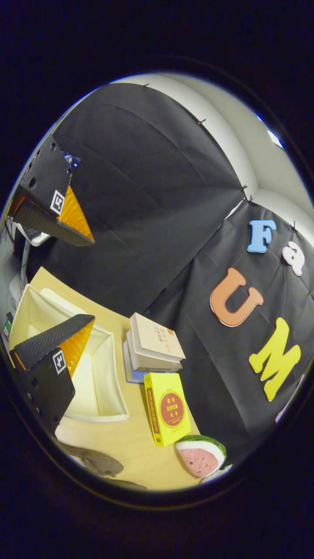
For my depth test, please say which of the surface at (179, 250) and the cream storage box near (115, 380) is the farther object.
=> the surface at (179, 250)
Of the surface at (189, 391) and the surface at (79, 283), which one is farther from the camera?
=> the surface at (79, 283)
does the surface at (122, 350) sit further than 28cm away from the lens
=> yes
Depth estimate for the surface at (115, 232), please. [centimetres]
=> roughly 86.6cm
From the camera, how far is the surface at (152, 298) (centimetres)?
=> roughly 107.6cm
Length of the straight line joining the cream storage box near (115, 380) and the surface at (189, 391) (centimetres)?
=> roughly 62.7cm
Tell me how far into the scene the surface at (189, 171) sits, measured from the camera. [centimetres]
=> roughly 76.2cm
